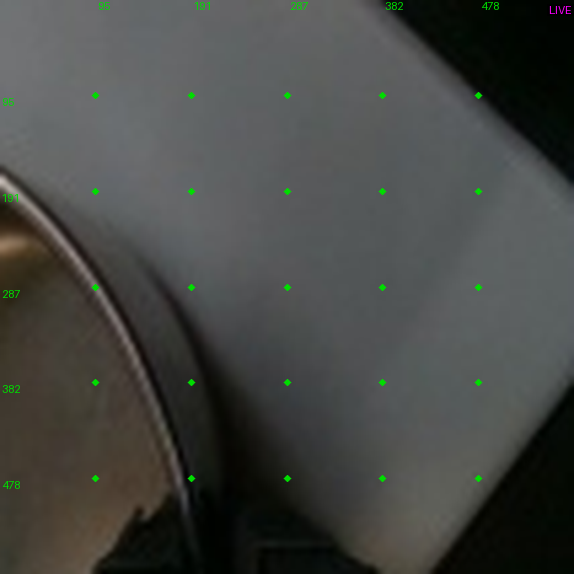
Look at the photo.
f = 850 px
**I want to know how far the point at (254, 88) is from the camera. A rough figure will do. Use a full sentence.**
The camera's distance to the point at (254, 88) comes out to 15 centimeters.

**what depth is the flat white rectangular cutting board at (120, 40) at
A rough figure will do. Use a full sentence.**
Looking through the camera, the flat white rectangular cutting board at (120, 40) is about 16 centimeters away.

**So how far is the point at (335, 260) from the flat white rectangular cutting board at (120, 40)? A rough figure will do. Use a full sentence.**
Measured in 3D, the distance from the point at (335, 260) to the flat white rectangular cutting board at (120, 40) is 5 centimeters.

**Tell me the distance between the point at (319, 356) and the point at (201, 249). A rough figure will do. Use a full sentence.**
In the real scene, the point at (319, 356) and the point at (201, 249) are separated by 3 centimeters, point to point.

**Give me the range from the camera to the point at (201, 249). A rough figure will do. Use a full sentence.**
The distance between the lens and the point at (201, 249) is 16 centimeters.

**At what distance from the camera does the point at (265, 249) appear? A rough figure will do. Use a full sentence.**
The point at (265, 249) has a depth from the camera of 15 centimeters.

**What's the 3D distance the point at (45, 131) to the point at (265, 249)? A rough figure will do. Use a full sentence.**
The estimated distance from the point at (265, 249) to the point at (45, 131) is 5 centimeters.

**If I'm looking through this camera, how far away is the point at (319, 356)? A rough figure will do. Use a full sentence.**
Relative to the camera, the point at (319, 356) sits at a depth of 15 centimeters.

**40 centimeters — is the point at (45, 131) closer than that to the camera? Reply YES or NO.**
YES

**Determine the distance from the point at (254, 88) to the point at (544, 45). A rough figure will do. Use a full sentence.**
Between the point at (254, 88) and the point at (544, 45), the distance is 5 centimeters.

